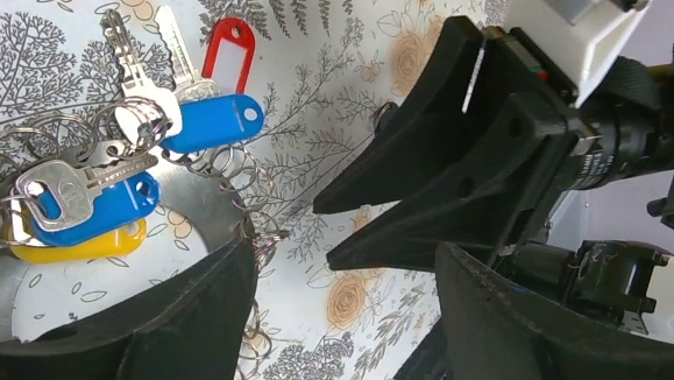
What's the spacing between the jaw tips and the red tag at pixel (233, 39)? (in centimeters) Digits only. 12.6
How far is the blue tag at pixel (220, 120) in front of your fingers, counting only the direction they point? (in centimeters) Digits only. 7.6
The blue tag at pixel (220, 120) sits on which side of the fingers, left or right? left
